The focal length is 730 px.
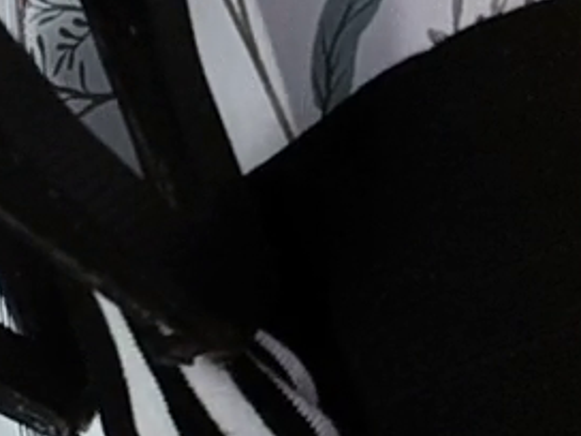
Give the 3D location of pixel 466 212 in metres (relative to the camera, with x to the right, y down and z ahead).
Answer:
(0.022, -0.001, 0.091)

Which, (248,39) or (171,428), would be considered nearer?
(171,428)

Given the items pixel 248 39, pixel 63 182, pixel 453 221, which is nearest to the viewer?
pixel 63 182

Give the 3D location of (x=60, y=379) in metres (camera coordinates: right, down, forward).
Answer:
(-0.034, 0.024, 0.102)

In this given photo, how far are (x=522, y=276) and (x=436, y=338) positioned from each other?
0.014 meters

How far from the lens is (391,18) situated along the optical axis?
0.101m

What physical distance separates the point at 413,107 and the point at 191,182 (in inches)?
1.23

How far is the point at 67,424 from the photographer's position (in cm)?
10.0

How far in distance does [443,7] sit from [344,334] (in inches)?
1.87

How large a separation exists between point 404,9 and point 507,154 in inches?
1.06

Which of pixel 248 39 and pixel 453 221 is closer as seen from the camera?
pixel 453 221

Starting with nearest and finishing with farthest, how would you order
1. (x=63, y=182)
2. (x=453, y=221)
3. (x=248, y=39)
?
1. (x=63, y=182)
2. (x=453, y=221)
3. (x=248, y=39)

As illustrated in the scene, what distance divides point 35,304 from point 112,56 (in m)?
0.041

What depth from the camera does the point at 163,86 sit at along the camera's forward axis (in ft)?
0.297

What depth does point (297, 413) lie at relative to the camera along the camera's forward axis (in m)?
0.097

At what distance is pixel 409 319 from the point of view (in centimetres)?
9.5

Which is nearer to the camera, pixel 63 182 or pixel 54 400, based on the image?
pixel 63 182

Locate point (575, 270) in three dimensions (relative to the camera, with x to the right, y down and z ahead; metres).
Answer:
(0.034, 0.006, 0.082)

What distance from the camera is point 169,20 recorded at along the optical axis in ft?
0.304

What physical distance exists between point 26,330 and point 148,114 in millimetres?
41

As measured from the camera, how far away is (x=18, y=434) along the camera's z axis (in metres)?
0.156

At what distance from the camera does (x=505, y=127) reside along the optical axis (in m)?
0.088

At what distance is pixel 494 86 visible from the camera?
0.089 meters
